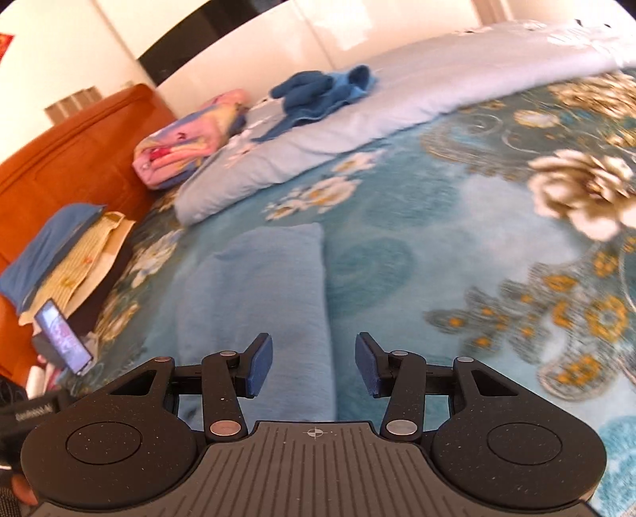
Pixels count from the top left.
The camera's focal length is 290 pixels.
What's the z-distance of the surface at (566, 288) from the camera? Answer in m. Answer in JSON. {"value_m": 0.162}
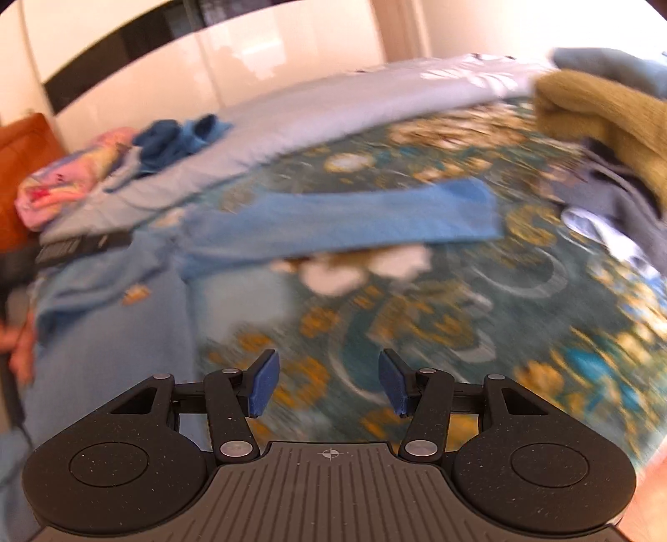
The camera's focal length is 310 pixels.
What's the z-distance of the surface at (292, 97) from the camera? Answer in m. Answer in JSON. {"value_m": 0.745}
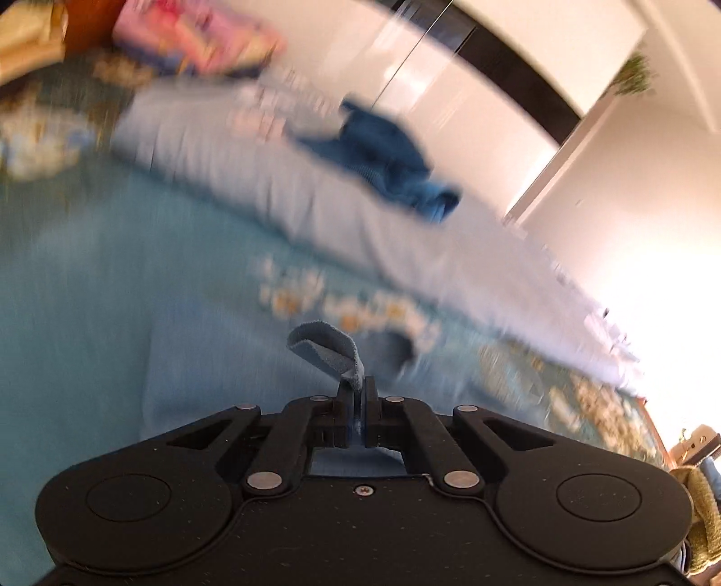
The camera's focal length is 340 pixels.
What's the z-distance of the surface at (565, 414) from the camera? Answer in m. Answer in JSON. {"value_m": 0.443}
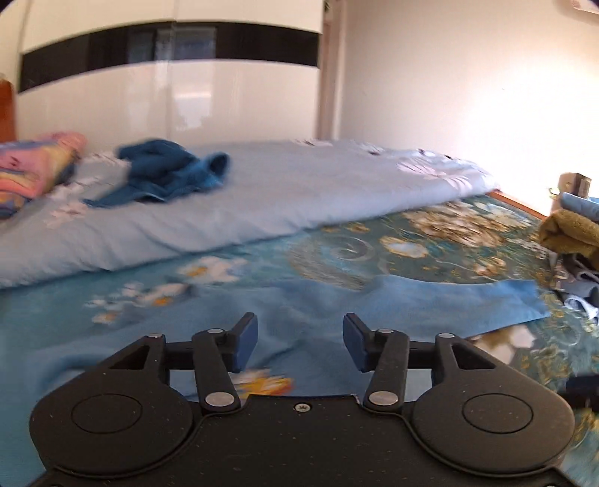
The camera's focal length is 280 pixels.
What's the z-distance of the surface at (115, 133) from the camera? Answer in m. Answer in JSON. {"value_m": 1.255}
